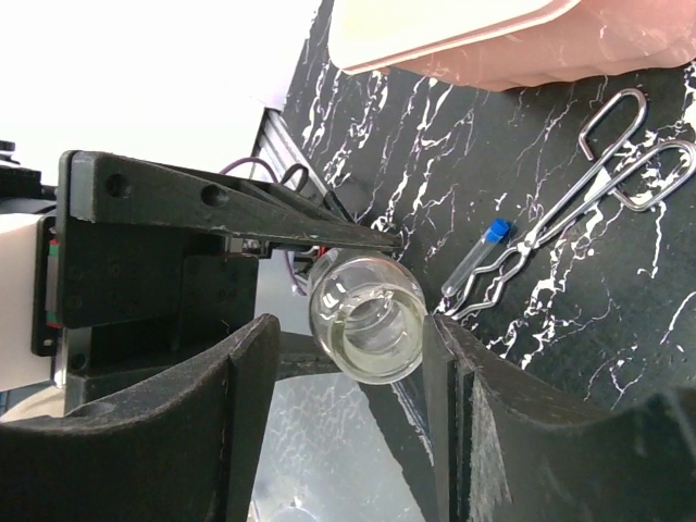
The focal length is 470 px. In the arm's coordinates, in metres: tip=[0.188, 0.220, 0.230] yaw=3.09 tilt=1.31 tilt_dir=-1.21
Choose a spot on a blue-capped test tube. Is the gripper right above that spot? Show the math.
Blue-capped test tube: at (495, 233)
Where the gripper would land: (672, 336)
Error right in the picture ≈ -0.115 m
Error up in the picture ≈ 0.086 m
Picture right, in the arm's axes = (cos(yaw), sin(yaw)) = (cos(3.09), sin(3.09)) = (-0.999, 0.052)
Picture up, in the arm's axes = (-sin(yaw), cos(yaw)) = (-0.052, -0.999)
Move = error right × picture right + error up × picture up = -0.115 × (-0.999, 0.052) + 0.086 × (-0.052, -0.999) = (0.110, -0.092) m
Target = tip + move = (0.188, 0.220) + (0.110, -0.092) = (0.298, 0.128) m
Length of the move = √(0.110² + (-0.092)²) = 0.143 m
Lined up (within 0.02 m)? 0.143 ≥ 0.02, so no
